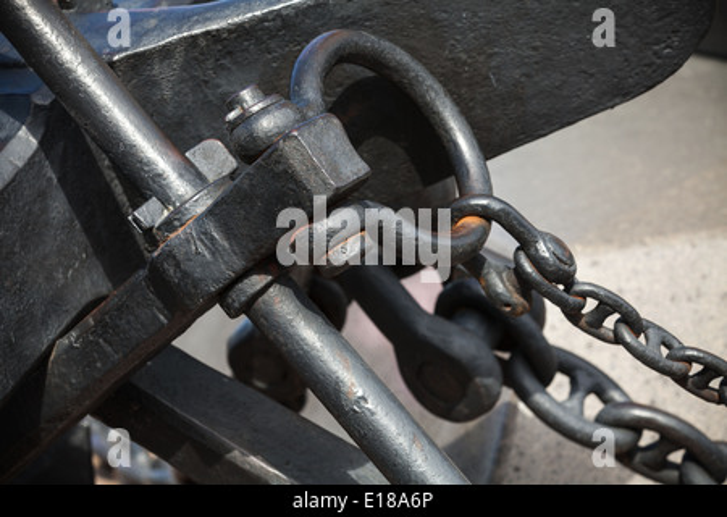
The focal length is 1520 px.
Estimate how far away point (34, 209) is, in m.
1.330
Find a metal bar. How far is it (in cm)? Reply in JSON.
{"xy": [226, 430], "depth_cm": 156.0}
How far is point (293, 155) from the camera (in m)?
1.186
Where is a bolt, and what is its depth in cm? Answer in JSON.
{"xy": [259, 121], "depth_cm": 121.0}
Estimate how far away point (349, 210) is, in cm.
121.3
